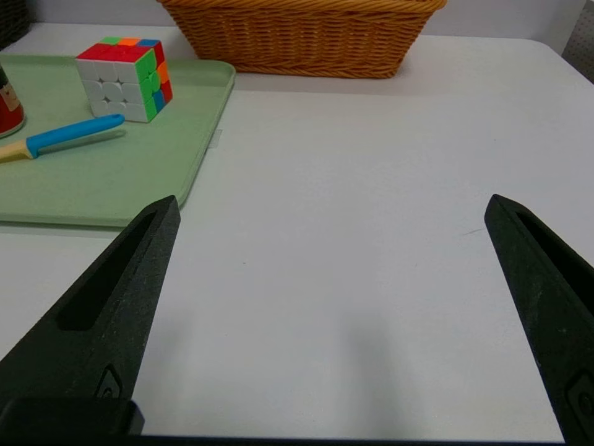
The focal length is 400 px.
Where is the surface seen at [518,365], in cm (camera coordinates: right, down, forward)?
(11.0, 7.1, 19.7)

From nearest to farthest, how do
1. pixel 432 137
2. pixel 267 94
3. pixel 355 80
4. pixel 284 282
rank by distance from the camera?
pixel 284 282 → pixel 432 137 → pixel 267 94 → pixel 355 80

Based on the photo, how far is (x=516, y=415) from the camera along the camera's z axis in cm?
17.9

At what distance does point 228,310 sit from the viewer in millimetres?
219

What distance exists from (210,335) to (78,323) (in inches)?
5.34

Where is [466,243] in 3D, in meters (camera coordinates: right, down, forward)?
(0.110, 0.013, 0.260)

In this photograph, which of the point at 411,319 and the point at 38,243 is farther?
the point at 38,243

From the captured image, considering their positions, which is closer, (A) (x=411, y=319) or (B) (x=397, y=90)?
(A) (x=411, y=319)

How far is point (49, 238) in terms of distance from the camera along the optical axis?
0.258m

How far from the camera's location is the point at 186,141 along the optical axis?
34.5cm

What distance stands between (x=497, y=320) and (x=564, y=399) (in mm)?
149

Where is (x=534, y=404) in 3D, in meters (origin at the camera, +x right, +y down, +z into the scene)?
(0.110, 0.084, 0.183)

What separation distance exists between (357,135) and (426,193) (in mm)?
93

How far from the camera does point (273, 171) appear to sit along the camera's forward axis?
0.317 metres

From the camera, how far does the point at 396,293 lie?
0.752ft

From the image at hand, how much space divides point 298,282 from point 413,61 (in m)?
0.375

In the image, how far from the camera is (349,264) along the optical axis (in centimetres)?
24.5

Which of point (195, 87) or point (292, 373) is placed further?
point (195, 87)

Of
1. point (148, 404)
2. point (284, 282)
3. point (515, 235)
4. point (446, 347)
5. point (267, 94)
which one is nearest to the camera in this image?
point (515, 235)

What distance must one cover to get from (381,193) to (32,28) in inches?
22.77

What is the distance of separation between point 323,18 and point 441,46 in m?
0.226

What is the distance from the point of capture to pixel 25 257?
0.245 meters

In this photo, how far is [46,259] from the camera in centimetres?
24.4
